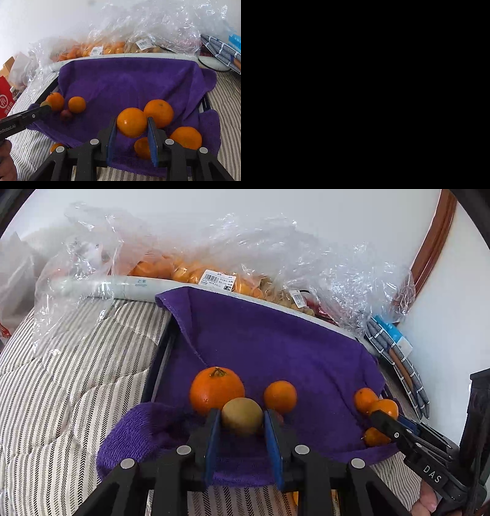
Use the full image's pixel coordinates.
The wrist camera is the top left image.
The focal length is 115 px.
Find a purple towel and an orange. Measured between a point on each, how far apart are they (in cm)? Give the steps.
Purple towel: pixel (130, 79), depth ≈ 23.9 cm
Orange: pixel (132, 122), depth ≈ 10.3 cm
Difference across the image ≈ 5.2 cm
Depth difference = 23.9 − 10.3 = 13.6 cm
Total distance = √(difference across the image² + depth difference²) = √(5.2² + 13.6²) = 14.6 cm
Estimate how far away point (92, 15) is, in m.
0.349
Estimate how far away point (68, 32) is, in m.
0.402
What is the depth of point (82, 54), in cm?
38.3
